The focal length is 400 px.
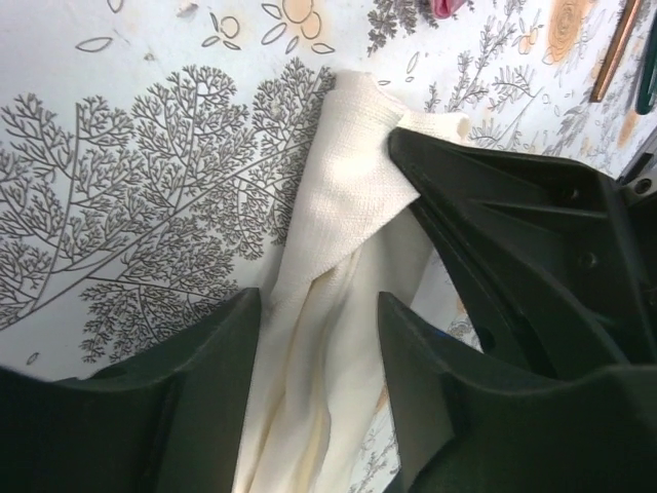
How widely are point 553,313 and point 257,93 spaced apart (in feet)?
0.37

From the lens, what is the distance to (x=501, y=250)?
0.13 m

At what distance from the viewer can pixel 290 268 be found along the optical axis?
0.14 metres

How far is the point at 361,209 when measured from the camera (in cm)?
13.8

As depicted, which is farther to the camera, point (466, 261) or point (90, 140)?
point (466, 261)

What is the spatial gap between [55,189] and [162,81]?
0.125 feet

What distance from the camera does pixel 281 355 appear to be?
6.22 inches

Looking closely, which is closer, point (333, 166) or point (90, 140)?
point (90, 140)

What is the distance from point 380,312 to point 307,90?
0.08 m

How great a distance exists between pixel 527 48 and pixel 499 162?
10.8 cm

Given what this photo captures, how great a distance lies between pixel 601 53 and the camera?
28.1cm

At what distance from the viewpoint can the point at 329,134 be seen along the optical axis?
0.14 metres

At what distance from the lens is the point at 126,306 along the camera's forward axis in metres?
0.12

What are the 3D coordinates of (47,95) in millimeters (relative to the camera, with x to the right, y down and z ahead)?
(-62, -35, 90)

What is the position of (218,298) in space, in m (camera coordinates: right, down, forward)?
(-0.036, 0.017, 0.142)

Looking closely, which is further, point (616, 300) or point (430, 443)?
point (616, 300)

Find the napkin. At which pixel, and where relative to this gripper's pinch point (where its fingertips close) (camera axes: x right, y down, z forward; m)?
[344, 216], offset (0.010, -0.030, -0.011)

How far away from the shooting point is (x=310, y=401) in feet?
0.54

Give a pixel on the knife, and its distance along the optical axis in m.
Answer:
(615, 47), 0.285 m
